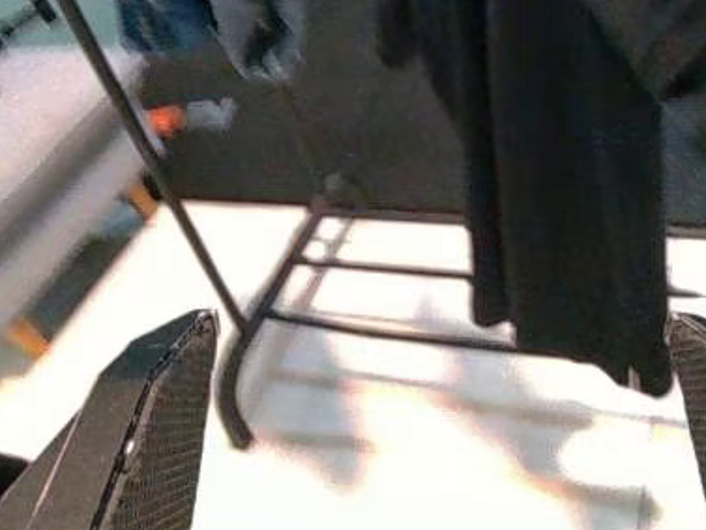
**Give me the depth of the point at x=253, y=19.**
Depth: 59.9 centimeters.

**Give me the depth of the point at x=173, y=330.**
Depth: 10.4 centimeters.

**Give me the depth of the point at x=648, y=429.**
Depth: 90.3 centimeters.

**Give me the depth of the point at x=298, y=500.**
Depth: 97.1 centimeters.

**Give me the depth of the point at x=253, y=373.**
Depth: 115.8 centimeters.

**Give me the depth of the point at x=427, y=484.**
Depth: 93.0 centimeters.

